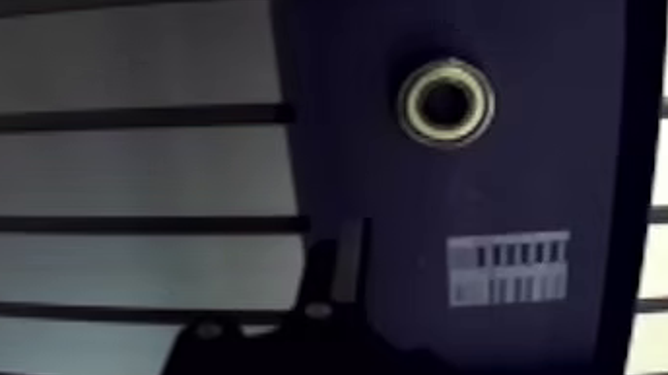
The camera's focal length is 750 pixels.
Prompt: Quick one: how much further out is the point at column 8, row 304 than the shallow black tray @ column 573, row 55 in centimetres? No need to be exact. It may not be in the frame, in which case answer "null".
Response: About 9 centimetres

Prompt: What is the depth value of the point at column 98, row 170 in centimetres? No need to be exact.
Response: About 30 centimetres

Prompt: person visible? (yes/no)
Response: No

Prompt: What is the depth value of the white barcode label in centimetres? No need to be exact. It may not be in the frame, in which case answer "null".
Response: About 30 centimetres

